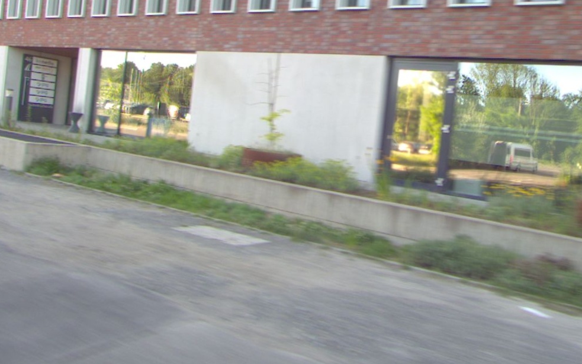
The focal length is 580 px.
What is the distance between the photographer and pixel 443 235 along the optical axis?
7.93 meters

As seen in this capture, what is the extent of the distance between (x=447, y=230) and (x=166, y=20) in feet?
37.3

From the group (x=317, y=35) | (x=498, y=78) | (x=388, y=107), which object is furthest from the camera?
(x=498, y=78)

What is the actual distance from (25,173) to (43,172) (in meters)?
0.41

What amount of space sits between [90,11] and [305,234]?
13.6 metres

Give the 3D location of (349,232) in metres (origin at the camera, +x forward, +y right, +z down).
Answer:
(8.59, 0.87, 0.71)

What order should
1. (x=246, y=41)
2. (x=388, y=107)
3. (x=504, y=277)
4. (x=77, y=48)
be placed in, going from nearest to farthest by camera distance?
(x=504, y=277) < (x=388, y=107) < (x=246, y=41) < (x=77, y=48)

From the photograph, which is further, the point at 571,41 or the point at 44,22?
the point at 44,22

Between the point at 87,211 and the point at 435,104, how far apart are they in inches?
1723

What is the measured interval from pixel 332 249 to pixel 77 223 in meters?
3.40

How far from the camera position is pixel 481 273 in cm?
685

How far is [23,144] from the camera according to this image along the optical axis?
12.7 meters

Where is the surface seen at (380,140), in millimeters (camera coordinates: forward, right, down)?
(12211, 1926, -837)

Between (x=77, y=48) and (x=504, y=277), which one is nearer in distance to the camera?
(x=504, y=277)

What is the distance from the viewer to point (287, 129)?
44.8ft

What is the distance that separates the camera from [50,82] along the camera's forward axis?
2341 centimetres

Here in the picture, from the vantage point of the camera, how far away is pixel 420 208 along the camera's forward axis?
28.8 ft

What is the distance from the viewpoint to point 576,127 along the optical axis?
976 centimetres

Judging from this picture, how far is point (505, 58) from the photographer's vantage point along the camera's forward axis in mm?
10313

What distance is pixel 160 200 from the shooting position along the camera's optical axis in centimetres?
1030

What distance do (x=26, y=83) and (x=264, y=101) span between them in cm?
1259

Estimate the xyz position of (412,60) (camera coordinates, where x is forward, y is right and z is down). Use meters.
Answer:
(11.71, 2.51, -2.39)

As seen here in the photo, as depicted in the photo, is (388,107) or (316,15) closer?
(388,107)
